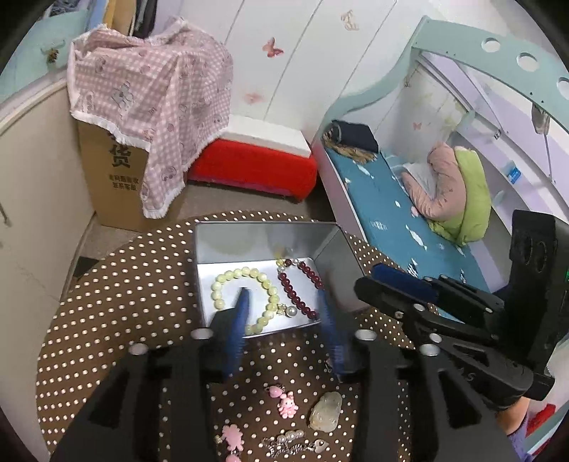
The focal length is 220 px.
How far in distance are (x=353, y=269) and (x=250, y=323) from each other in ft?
0.362

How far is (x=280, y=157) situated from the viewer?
1.171m

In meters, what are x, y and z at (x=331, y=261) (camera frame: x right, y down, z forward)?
(0.049, 0.025, 0.233)

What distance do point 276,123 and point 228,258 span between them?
1378 millimetres

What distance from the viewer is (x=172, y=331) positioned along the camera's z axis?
0.164 m

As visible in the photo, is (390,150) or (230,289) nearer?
(230,289)

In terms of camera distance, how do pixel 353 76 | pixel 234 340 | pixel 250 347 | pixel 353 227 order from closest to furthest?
pixel 234 340 → pixel 250 347 → pixel 353 227 → pixel 353 76

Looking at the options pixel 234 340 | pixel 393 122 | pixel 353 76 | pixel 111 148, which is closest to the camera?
pixel 234 340

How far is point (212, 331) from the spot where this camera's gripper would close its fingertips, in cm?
5.8

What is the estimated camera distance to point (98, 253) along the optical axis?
77.8 centimetres

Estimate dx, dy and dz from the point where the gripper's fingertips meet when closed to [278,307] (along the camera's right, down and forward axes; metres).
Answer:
(-0.006, 0.035, 0.082)

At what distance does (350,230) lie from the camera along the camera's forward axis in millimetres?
974

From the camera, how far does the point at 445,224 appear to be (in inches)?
43.90

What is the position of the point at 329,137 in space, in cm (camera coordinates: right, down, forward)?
(27.7, -63.9, 126.5)

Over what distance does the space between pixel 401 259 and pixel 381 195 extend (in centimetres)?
43.1

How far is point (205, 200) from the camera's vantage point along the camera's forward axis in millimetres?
1226

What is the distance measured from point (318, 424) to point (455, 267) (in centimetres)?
130.0

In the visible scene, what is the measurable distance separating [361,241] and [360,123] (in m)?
1.391

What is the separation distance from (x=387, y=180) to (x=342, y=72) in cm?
77.5

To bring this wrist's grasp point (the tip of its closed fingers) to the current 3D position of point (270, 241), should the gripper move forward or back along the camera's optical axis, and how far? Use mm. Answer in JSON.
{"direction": "forward", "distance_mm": 82}

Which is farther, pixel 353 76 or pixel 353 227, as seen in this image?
pixel 353 76

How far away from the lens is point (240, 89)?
1.116 meters

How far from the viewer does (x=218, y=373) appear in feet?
0.210

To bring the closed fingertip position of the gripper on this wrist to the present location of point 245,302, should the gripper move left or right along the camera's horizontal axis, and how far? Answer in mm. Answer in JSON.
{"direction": "left", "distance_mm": 20}

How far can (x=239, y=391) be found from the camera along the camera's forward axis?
15.1cm

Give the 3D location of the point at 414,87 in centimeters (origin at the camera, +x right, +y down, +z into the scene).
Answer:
(93.5, -109.7, 110.7)

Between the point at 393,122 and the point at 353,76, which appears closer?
the point at 353,76
